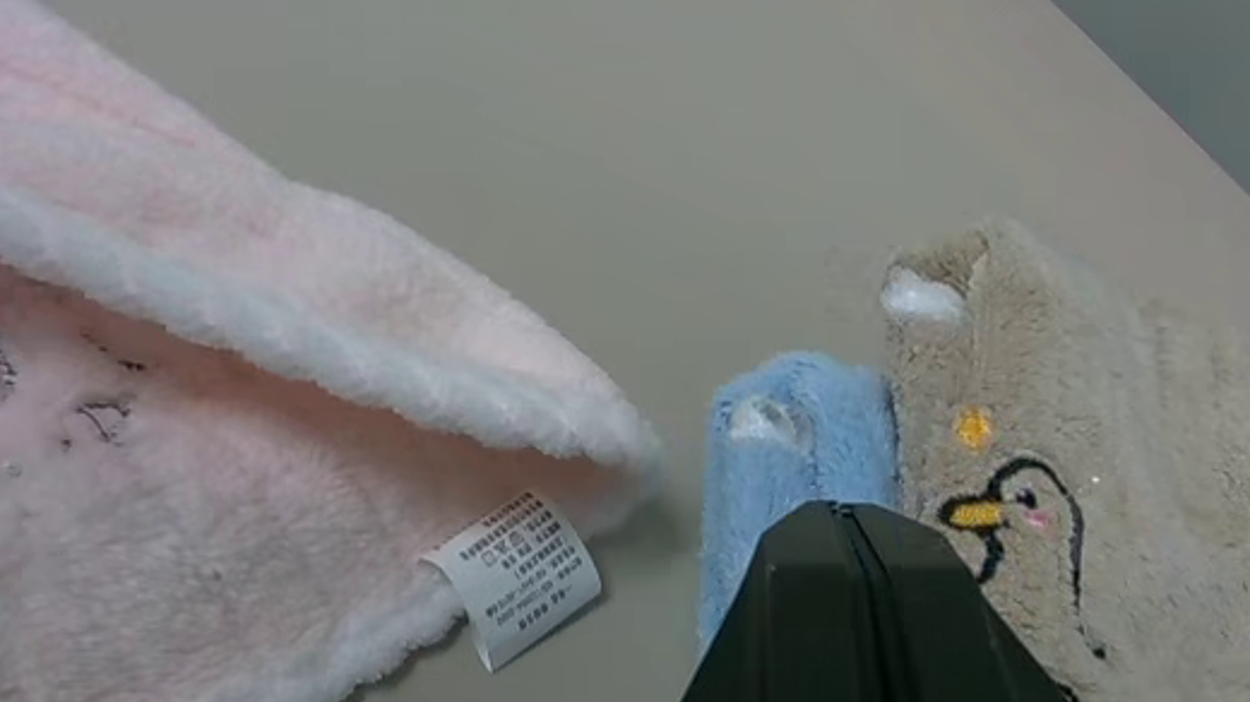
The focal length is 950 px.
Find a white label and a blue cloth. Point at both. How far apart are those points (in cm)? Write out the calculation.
White label: pixel (520, 568), depth ≈ 15.0 cm
Blue cloth: pixel (804, 431), depth ≈ 14.7 cm
Offset in the image plane ≈ 4.9 cm
Depth offset = 15.0 − 14.7 = 0.3 cm
Straight-line distance = √(offset in the image plane² + depth offset²) = √(4.9² + 0.3²) = 4.9 cm
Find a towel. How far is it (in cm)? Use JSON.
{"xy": [253, 395], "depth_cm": 13.6}
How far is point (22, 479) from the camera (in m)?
0.115
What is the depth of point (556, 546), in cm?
15.4
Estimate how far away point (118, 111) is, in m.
0.150
